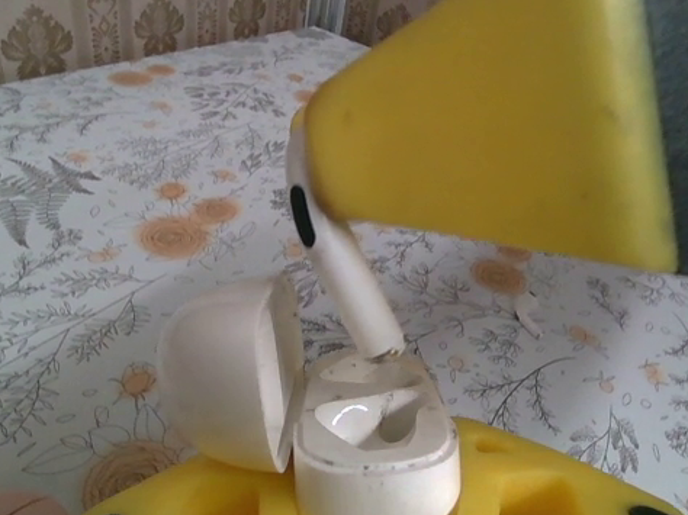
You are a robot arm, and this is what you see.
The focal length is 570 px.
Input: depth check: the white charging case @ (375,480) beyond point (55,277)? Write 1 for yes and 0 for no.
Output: 0
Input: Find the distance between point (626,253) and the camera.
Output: 5.1 cm.
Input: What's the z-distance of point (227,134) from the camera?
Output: 49.7 cm.
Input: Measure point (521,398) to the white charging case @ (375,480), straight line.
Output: 26.8 cm.
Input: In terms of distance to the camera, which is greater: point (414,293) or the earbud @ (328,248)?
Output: Point (414,293).
